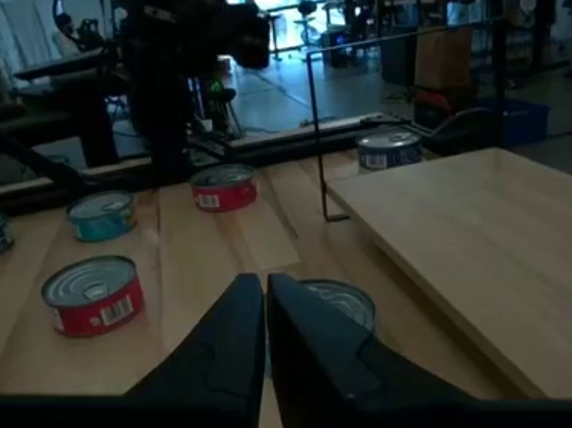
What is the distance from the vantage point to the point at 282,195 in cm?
64.4

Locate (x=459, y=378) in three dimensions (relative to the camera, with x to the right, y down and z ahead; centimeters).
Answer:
(10.5, 10.2, 32.3)

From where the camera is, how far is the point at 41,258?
21.73 inches

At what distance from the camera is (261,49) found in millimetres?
594

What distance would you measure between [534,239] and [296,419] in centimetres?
35.1

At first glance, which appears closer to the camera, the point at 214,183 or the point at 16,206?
the point at 214,183

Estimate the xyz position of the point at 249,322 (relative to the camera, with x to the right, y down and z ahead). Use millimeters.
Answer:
(-6, 17, 79)

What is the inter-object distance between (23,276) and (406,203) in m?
0.404

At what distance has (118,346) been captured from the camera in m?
0.380

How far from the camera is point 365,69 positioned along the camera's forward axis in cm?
483.4

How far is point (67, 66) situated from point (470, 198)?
3.465ft

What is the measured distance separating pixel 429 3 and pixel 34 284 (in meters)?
4.591

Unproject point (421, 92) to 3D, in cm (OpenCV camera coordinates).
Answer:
(87.7, -80.7, 343.1)

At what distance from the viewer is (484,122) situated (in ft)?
2.351

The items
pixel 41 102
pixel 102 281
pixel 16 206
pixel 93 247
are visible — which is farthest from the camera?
pixel 41 102

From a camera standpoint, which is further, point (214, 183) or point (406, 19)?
point (406, 19)

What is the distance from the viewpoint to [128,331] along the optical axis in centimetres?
39.8

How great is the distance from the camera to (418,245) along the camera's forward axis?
0.393m

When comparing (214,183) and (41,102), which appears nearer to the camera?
(214,183)

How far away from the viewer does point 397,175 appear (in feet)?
1.736

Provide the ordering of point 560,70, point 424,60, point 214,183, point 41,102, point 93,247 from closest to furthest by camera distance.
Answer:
point 93,247 < point 214,183 < point 41,102 < point 424,60 < point 560,70

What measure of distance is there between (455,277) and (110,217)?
394 millimetres

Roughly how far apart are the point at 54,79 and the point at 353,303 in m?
1.098
